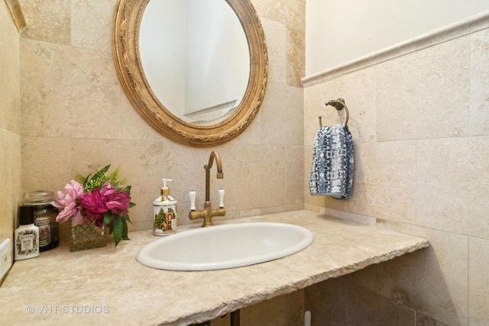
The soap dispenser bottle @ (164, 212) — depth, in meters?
about 1.090 meters

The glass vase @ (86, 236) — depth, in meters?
about 0.959 meters

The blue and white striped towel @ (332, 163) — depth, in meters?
about 1.265 meters

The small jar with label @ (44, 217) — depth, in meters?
about 0.934 meters

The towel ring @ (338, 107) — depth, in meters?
about 1.334 meters

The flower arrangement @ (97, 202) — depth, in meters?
about 0.906 meters

